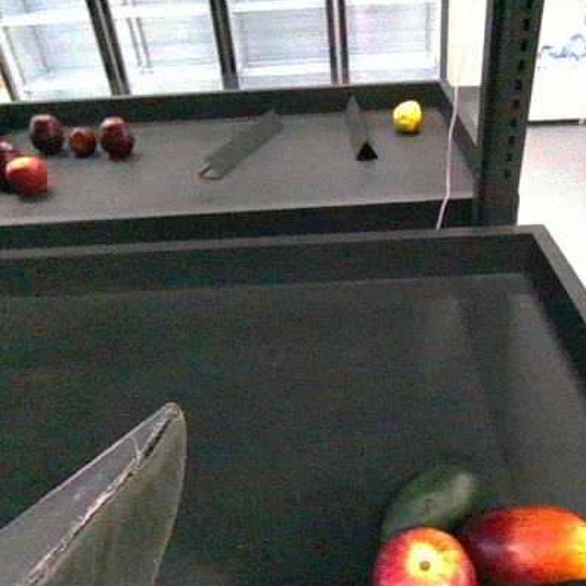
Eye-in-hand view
[request] Before approaching the apple @ (424, 583), how far must I move horizontally and vertically to be lined up?
a) left 1.0 in; up 12.7 in
b) right 1.0 in; up 12.7 in
c) right 1.0 in; down 12.7 in
d) left 1.0 in; down 12.7 in
[reply] c) right 1.0 in; down 12.7 in
[request] Advance the TCP 10 in along its approach direction: would it remain short of the apple @ (424, 583)?
a) No
b) Yes
[reply] a) No
